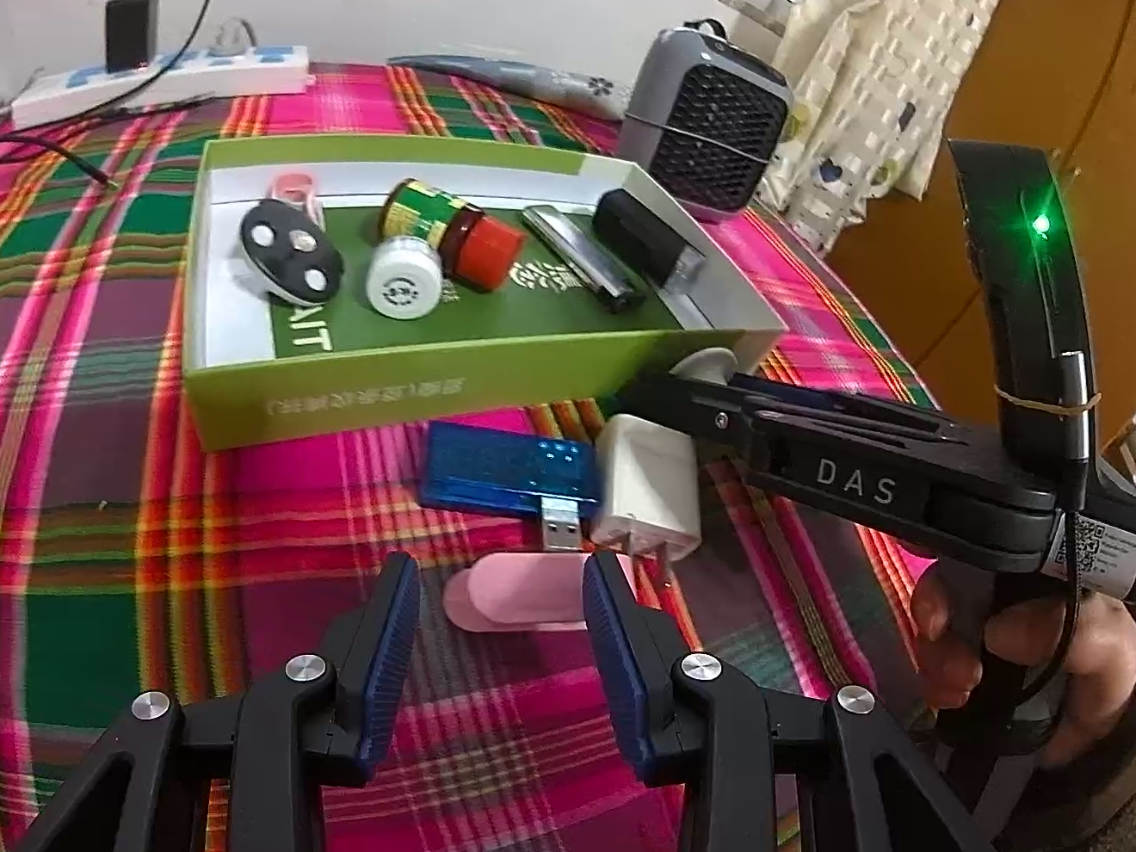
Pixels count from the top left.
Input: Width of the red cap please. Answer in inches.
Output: 0.8 inches or so.
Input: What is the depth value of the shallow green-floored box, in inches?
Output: About 4.9 inches.
